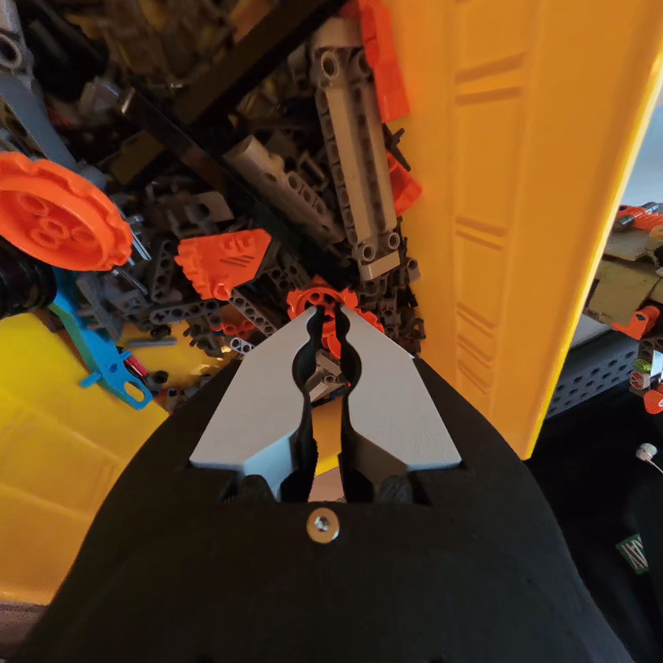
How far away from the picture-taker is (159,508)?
0.185 feet

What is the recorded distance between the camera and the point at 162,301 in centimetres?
13.6

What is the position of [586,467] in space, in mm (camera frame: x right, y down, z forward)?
(313, 167, 341)

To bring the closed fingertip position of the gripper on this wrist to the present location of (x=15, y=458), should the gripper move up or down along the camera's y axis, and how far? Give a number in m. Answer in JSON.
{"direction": "down", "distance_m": 0.061}

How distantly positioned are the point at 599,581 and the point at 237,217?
1.510 feet

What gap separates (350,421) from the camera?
7.4 cm

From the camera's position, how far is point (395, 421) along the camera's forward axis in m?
0.074

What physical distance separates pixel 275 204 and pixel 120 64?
2.48 inches

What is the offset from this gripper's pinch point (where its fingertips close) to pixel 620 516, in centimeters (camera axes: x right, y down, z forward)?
(31.1, 21.3, 14.7)

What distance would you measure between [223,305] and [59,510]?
0.107m

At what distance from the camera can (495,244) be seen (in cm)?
10.7

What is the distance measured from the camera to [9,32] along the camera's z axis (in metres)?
0.079

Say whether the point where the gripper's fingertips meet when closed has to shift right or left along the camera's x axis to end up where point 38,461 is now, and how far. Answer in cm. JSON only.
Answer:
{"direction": "left", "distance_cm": 11.4}

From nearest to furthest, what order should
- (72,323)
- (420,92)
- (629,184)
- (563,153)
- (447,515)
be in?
(447,515) → (563,153) → (420,92) → (72,323) → (629,184)

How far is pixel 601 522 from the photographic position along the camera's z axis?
11.96 inches

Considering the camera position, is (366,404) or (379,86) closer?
(366,404)

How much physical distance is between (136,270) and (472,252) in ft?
0.492

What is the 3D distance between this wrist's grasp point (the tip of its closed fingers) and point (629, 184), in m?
0.240

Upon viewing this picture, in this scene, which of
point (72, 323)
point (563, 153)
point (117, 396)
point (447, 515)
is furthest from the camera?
point (117, 396)

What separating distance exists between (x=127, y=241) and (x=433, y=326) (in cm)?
16.7

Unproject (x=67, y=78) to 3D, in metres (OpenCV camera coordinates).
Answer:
(-0.085, -0.081, 0.090)

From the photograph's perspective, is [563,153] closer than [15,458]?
Yes

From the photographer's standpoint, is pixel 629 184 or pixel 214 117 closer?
pixel 214 117

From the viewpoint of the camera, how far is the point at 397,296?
0.599ft

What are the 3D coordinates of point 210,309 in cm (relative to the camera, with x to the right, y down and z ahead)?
(-6.3, -1.1, 14.4)

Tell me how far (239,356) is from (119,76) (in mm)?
134

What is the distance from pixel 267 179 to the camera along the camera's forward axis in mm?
105
